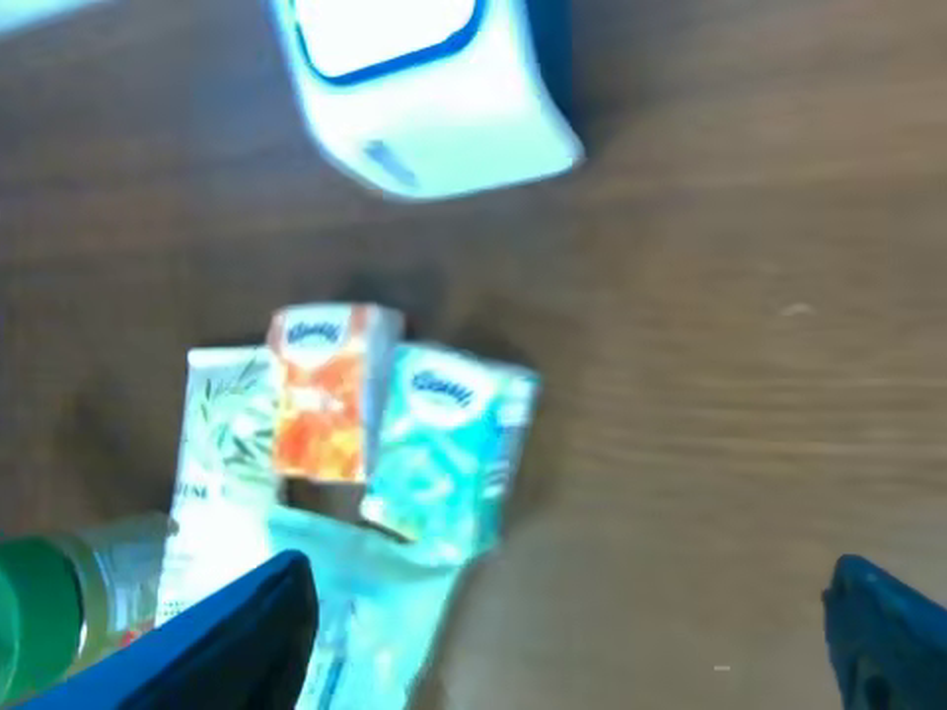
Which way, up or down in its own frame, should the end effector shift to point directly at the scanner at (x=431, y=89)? Up
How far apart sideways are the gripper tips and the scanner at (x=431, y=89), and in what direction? 4.5 cm to the left
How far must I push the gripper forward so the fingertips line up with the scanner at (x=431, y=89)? Roughly 15.3 cm
